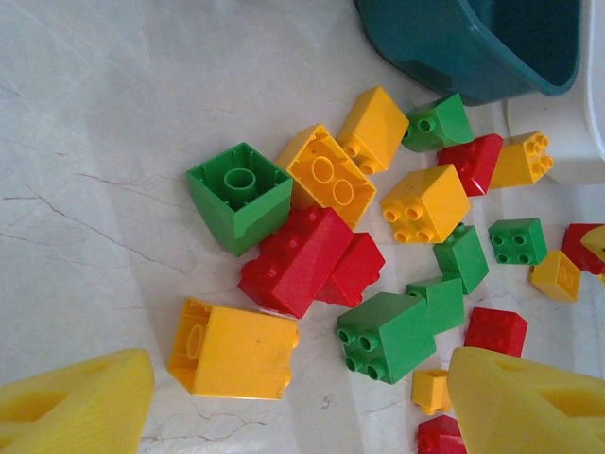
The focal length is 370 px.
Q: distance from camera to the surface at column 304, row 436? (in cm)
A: Approximately 19.0 centimeters.
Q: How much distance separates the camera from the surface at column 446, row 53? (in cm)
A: Depth: 20.6 centimeters.
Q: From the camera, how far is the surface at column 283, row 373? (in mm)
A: About 147 millimeters.
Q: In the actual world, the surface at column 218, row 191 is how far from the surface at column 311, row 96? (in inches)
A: I get 3.2 inches.
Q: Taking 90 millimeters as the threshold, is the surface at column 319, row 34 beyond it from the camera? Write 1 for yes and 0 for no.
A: 1
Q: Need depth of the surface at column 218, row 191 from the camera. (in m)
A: Depth: 0.161 meters.
